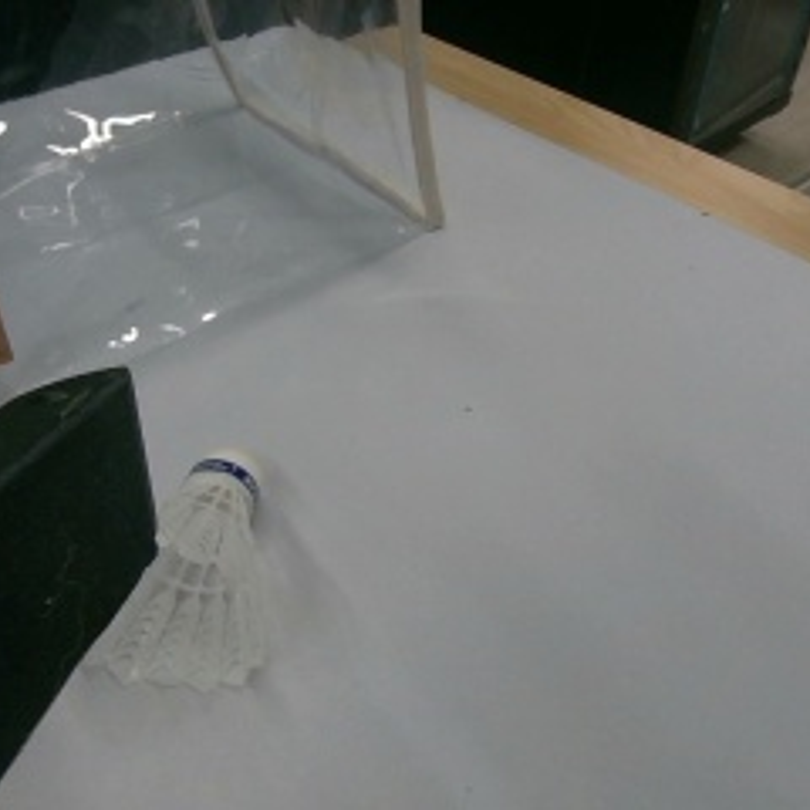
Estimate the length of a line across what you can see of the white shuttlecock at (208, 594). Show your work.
Actual span: about 6.6 cm
Endpoints: (163, 683), (258, 497)
Apparent span = sqrt((258 - 163)^2 + (683 - 497)^2) = 209 px
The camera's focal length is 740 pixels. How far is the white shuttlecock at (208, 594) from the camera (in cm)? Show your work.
Depth = focal length * actual span / apparent span = 740 * 6.6 / 209 = 23.4 cm
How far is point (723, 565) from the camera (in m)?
0.257
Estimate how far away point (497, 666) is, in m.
0.231
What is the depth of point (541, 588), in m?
0.251
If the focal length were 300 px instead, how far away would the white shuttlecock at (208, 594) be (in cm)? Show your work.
Depth = focal length * actual span / apparent span = 300 * 6.6 / 209 = 9.5 cm
